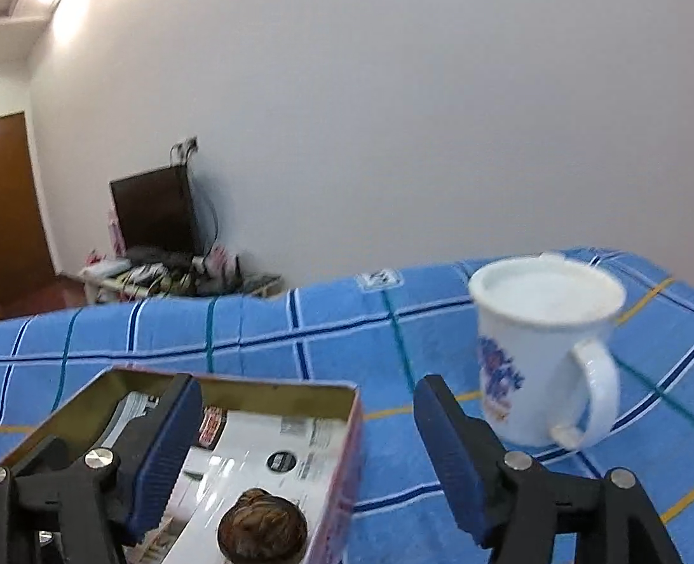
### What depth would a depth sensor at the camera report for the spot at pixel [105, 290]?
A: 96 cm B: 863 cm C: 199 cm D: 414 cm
C

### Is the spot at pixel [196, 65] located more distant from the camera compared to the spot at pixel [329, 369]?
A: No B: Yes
B

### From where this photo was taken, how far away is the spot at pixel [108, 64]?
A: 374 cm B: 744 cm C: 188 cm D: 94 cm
C

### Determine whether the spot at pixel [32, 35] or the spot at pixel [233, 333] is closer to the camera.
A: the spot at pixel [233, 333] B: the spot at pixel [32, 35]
A

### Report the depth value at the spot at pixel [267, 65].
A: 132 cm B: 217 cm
A

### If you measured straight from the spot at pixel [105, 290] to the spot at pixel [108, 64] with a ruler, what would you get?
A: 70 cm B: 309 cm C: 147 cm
C

